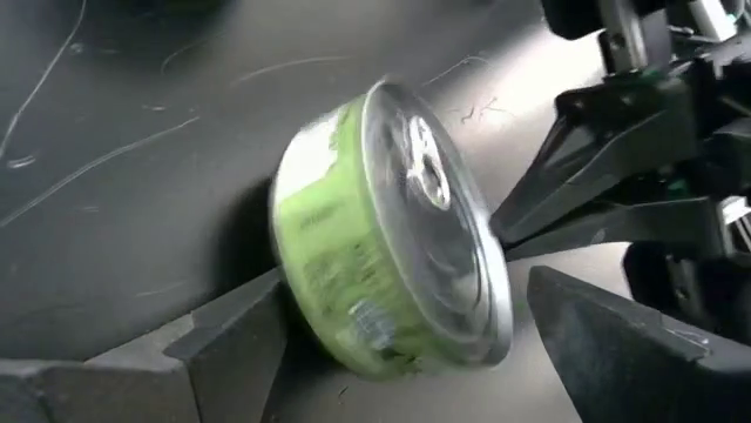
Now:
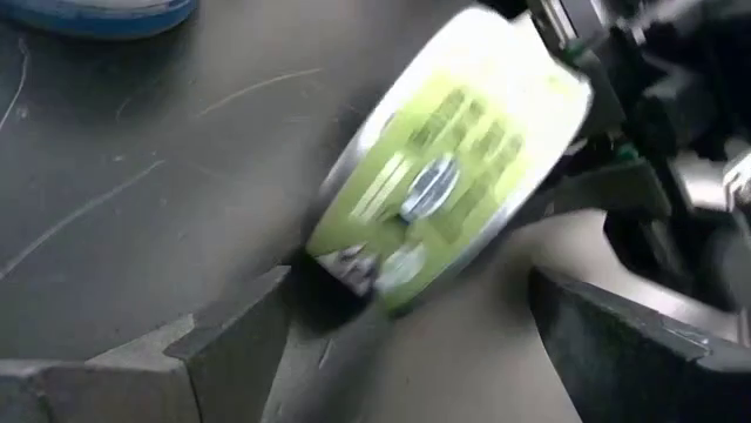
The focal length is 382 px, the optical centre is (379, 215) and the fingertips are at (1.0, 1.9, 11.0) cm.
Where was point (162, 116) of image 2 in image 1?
[201, 77]
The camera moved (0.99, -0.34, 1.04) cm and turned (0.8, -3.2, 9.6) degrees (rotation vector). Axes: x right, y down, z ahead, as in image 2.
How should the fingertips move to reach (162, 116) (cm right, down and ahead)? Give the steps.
In image 1: (201, 77)
Lens distortion: small
Corrected for the turn = (201, 77) rotated by (-0.8, 3.2, -9.6) degrees = (208, 115)
Shift in x = 208 − 162 = 46 px
Pixels from centre = 208 − 379 = -171 px
Depth = (focal length × move right − pixels from centre × move ahead) / shift = (382 × 0.99 − (-171) × 1.04) / 46 = (378.18 − (-177.84)) / 46 = 556.02 / 46 = 12.1 cm
Right of the camera = (x − centre x) × depth / focal length = (162 − 379) × 12.1 / 382 = -6.9 cm
Down from the camera = (y − centre y) × depth / focal length = (116 − 215) × 12.1 / 382 = -3.1 cm
Offset = (right, down, depth) − fingertips = (-6.9, -3.1, 12.1) − (1.0, 1.9, 11.0) = (-7.9, -5.0, 1.1) cm
Would the fingertips close on that exact spot? no
